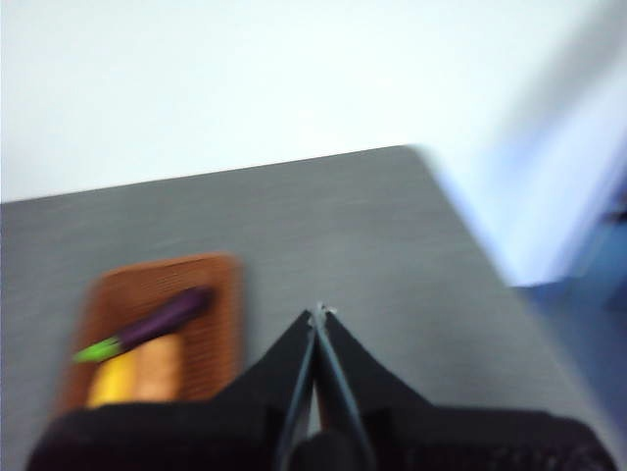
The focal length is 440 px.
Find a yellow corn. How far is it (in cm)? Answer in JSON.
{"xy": [110, 381], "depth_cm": 52.7}
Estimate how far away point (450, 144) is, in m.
1.007
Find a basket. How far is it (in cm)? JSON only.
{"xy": [211, 314], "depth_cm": 64.6}
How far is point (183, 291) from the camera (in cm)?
62.9
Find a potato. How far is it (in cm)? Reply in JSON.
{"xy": [162, 368], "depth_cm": 52.1}
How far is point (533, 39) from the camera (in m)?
0.849
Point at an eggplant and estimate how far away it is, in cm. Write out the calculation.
Position in the image: (162, 316)
Edges: (93, 361), (213, 291)
Size in the image = √((213 − 93)² + (361 − 291)²) = 139 px
Actual size ≈ 18.2 cm
Depth = focal length × actual size ÷ size in the image = 440 × 18.2 ÷ 139 = 57.6 cm
